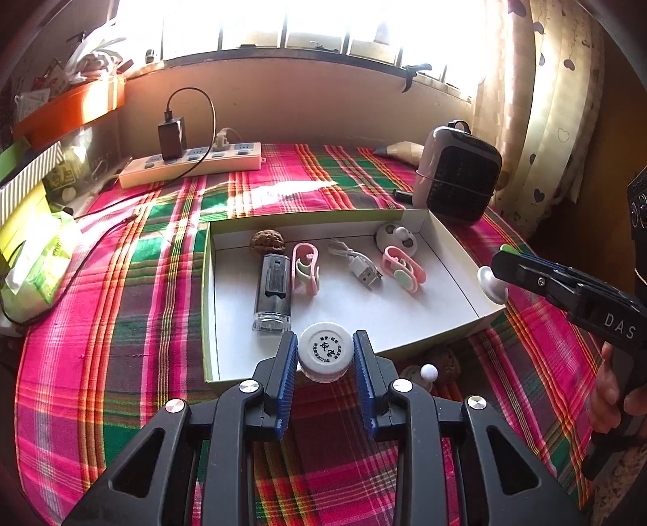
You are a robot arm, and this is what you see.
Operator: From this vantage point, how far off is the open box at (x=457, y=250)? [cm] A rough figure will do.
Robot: I'd say 23 centimeters.
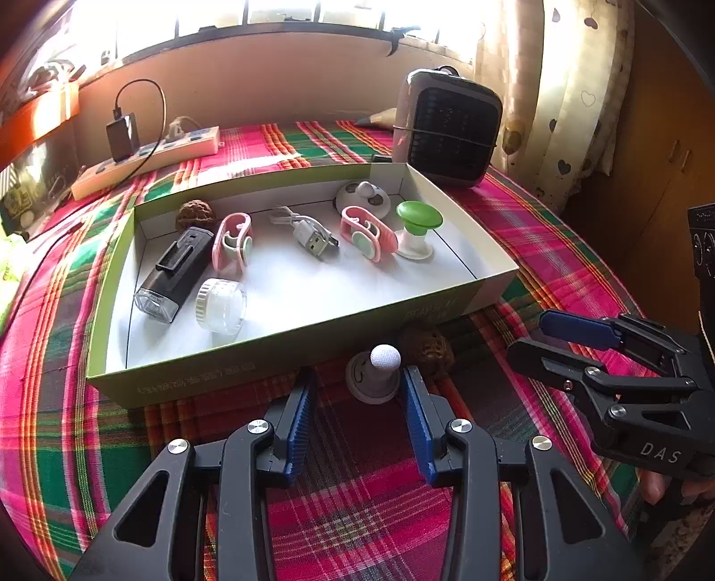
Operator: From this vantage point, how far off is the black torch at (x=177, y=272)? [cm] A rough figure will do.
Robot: I'd say 13 centimeters.
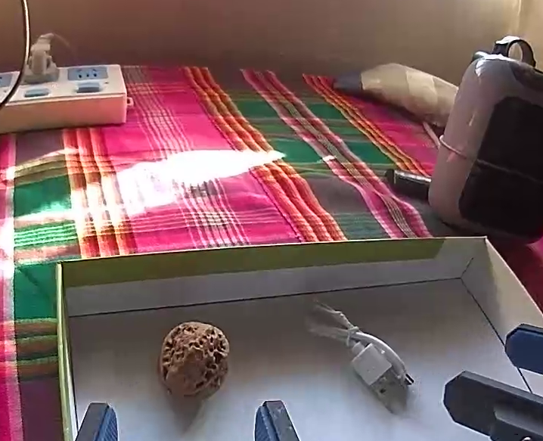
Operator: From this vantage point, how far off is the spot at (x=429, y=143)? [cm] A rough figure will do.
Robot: I'd say 47 centimeters.
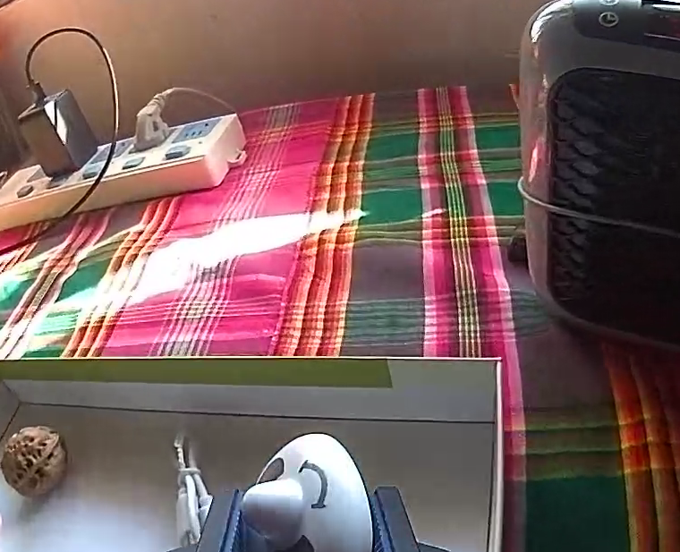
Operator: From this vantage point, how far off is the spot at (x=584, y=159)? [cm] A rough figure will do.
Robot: I'd say 17 centimeters.
